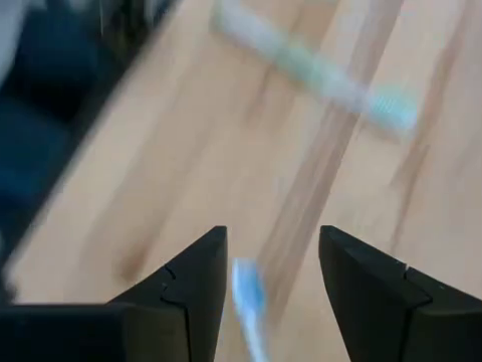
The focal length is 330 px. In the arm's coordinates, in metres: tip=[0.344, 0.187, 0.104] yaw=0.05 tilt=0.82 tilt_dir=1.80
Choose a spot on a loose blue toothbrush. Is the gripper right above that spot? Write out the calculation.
Loose blue toothbrush: pixel (248, 301)
Spot straight below the gripper: (289, 281)
Offset right in the image ≈ -0.026 m
Offset up in the image ≈ -0.012 m
Image right, in the arm's axes = (cos(yaw), sin(yaw)) = (cos(0.05), sin(0.05)) = (0.999, 0.050)
Image up, in the arm's axes = (-sin(yaw), cos(yaw)) = (-0.050, 0.999)
Move = offset right × image right + offset up × image up = -0.026 × (0.999, 0.050) + (-0.012) × (-0.050, 0.999) = (-0.025, -0.013) m
New position = tip + move = (0.344, 0.187) + (-0.025, -0.013) = (0.319, 0.174) m
Length of the move = √((-0.025)² + (-0.013)²) = 0.028 m
Lined up (within 0.02 m)? 0.028 ≥ 0.02, so no
